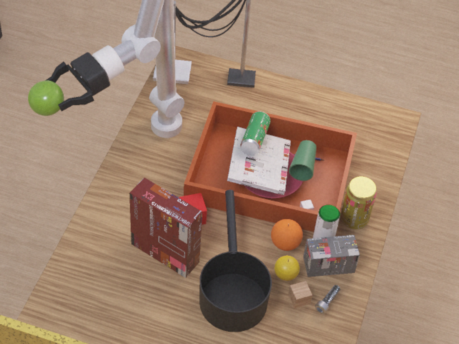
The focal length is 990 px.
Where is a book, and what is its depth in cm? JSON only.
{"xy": [261, 164], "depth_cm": 258.9}
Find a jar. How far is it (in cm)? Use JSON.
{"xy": [358, 203], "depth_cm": 247.1}
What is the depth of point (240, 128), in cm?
268.4
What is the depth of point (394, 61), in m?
3.955
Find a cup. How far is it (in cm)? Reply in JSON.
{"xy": [303, 161], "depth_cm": 257.4}
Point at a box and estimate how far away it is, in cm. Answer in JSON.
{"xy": [165, 227], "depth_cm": 233.6}
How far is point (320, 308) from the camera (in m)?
2.380
